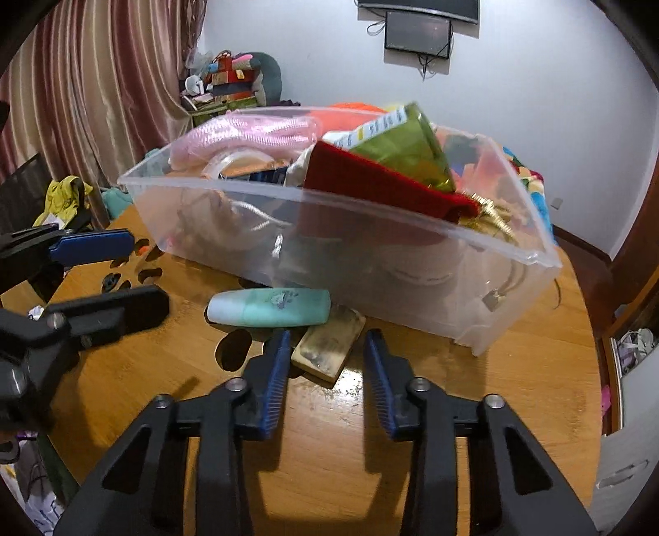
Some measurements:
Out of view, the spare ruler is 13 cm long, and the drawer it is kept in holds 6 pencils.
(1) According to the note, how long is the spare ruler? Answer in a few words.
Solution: 13 cm long
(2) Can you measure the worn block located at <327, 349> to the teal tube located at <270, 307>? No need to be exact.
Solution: 3 cm
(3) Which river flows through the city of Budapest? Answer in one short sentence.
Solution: The Danube flows through Budapest.
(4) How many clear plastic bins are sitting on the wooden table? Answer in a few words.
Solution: Just one bin
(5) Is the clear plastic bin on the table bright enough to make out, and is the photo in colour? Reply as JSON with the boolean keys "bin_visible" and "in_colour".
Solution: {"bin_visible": true, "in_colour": true}
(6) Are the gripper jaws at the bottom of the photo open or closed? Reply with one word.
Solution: Open
